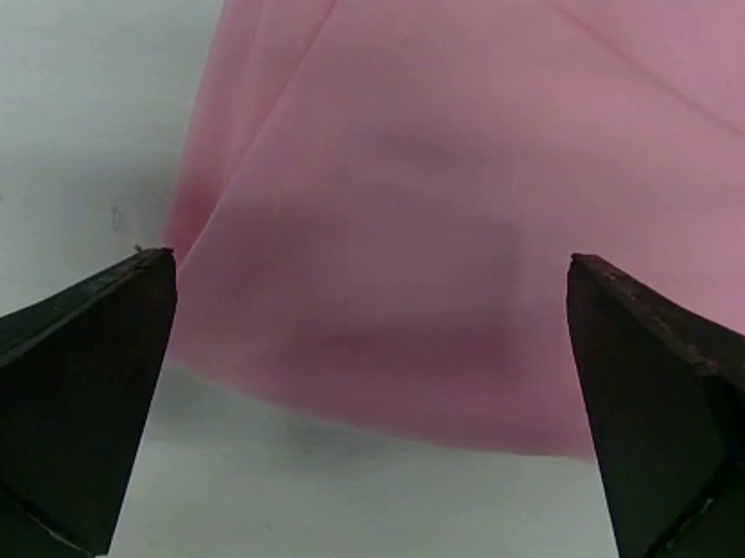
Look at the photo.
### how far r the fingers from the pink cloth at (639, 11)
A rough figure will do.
9 cm.

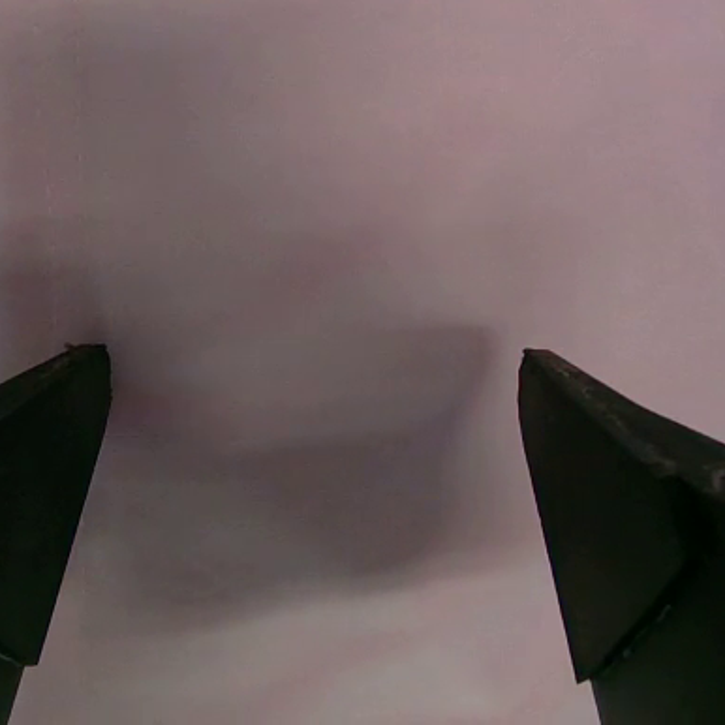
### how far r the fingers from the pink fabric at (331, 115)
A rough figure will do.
5 cm.

